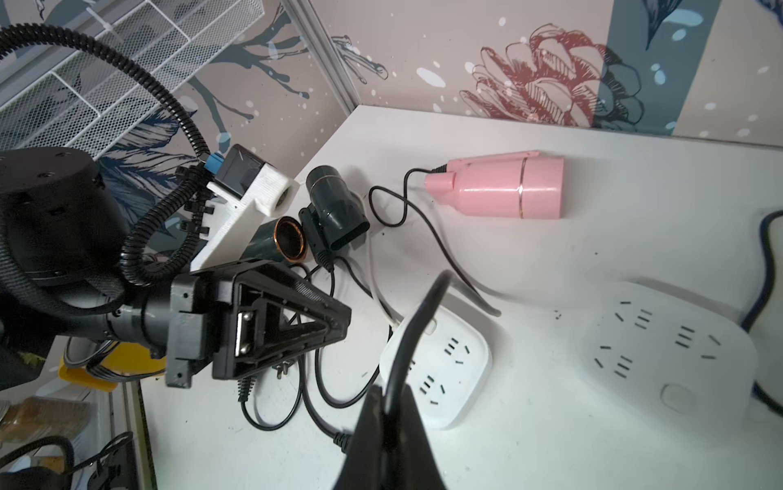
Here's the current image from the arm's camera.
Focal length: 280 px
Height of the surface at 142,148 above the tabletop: 20.8 centimetres
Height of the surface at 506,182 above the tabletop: 6.1 centimetres
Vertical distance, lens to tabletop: 31.4 centimetres
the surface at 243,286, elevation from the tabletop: 20.5 centimetres
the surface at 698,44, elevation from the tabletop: 7.7 centimetres
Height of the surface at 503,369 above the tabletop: 0.0 centimetres
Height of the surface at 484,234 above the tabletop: 0.0 centimetres
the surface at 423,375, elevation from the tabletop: 2.8 centimetres
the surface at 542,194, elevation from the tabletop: 5.5 centimetres
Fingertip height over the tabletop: 21.6 centimetres
